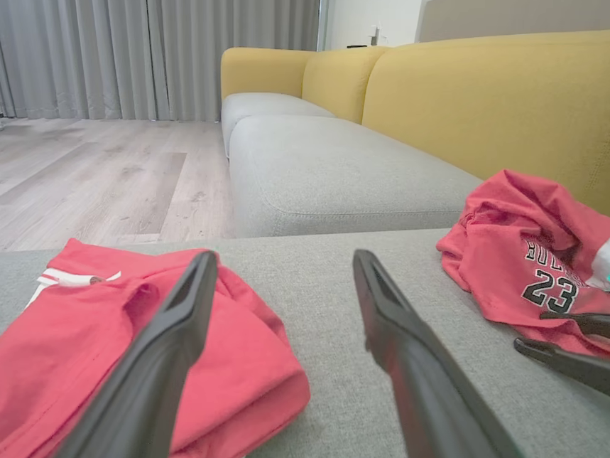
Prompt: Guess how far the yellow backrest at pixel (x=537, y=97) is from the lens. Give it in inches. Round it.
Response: 30 in

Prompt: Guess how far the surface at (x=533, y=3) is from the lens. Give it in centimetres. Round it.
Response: 112 cm

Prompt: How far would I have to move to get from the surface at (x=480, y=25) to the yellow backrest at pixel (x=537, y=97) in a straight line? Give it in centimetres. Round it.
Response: 79 cm

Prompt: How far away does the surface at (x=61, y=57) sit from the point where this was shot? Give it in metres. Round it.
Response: 2.91 m

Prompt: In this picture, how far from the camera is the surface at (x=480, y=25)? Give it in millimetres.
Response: 1350 mm

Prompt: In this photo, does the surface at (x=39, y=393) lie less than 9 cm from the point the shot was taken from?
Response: no

